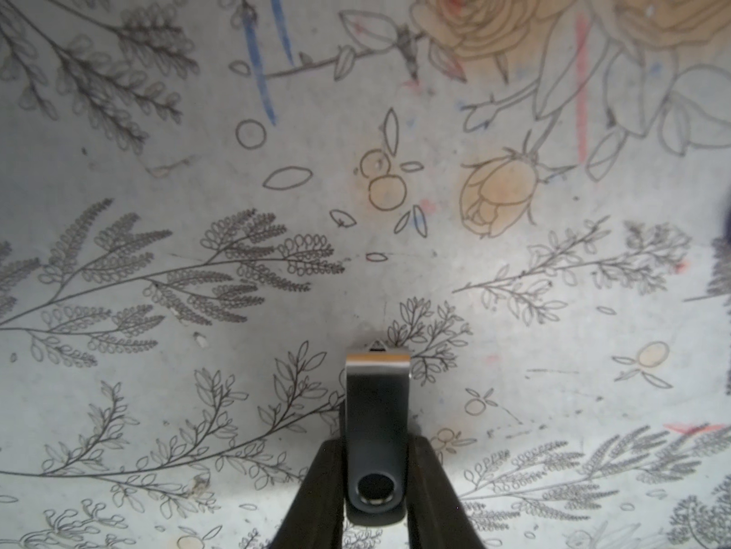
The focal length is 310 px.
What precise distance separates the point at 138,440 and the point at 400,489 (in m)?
0.078

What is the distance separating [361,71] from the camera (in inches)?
2.50

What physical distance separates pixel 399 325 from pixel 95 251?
76mm

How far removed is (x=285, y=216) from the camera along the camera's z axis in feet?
0.238

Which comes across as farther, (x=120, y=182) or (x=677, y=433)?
(x=677, y=433)

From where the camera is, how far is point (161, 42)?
2.41 inches

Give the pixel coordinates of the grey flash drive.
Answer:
[377,404]

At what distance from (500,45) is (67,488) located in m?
0.167

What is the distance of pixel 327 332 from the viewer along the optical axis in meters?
0.083

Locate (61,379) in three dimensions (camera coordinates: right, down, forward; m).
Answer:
(-0.084, 0.027, 0.086)

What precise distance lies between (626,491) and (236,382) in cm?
13.3

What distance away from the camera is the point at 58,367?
84mm

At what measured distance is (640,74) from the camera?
64 millimetres

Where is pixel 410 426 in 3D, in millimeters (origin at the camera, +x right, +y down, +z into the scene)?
(14, 43, 93)

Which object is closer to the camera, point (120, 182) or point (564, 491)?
point (120, 182)

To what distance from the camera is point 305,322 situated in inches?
3.21

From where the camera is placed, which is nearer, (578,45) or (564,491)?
(578,45)

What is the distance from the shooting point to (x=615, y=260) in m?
0.078
